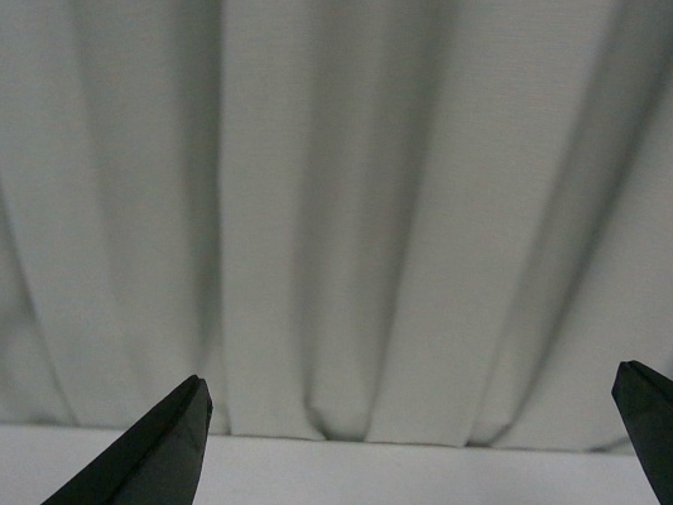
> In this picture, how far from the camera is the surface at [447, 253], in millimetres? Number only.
345
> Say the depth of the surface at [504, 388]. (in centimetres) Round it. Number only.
44
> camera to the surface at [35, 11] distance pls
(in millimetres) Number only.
276
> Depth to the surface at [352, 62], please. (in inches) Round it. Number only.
12
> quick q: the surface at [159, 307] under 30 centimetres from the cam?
nope
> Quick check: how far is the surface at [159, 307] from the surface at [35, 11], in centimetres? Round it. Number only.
21
